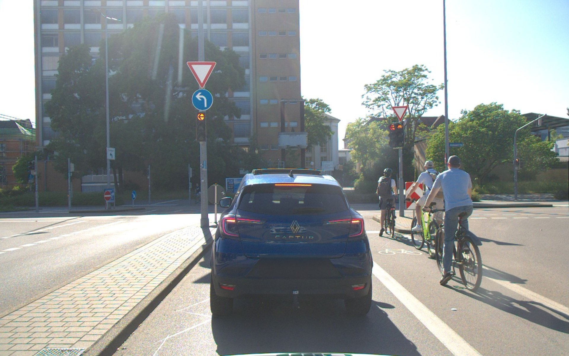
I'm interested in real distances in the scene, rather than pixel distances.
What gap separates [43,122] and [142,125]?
1462 inches

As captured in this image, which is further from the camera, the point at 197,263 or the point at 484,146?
the point at 484,146

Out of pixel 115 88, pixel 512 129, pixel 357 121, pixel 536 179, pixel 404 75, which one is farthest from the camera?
pixel 357 121

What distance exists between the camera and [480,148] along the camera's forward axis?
138 ft

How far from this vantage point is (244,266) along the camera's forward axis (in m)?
4.80

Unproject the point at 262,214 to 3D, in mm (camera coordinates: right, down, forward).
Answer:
(-268, 379, 4871)

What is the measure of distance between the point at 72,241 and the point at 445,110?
65.2 ft

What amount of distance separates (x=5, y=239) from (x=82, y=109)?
4744cm

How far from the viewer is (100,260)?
8.90 metres

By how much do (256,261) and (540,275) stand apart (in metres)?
5.24

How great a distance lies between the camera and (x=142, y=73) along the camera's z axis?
49.9m

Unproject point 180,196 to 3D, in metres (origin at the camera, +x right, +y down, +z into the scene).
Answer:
(-11.51, 2.14, 50.89)

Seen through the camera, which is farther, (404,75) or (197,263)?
(404,75)

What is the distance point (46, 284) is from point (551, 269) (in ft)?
26.6

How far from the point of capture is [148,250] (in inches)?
367

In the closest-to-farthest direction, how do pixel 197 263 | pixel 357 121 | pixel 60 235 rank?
pixel 197 263 < pixel 60 235 < pixel 357 121

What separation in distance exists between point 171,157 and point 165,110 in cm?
472

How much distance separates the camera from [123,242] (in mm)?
11639

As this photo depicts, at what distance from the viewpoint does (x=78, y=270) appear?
7.91m

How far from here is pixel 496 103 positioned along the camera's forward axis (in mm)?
47731

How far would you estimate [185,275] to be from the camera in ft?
23.8

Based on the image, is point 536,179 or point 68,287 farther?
point 536,179

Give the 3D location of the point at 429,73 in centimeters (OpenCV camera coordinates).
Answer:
(2045, -1410, 6949)
